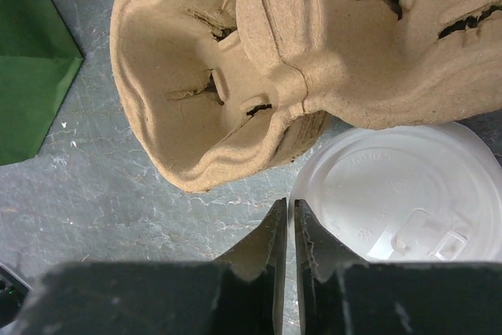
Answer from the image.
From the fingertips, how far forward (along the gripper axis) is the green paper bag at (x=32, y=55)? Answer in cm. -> about 16.6 centimeters
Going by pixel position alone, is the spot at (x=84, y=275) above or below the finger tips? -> below
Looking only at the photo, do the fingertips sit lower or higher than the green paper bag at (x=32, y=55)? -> lower
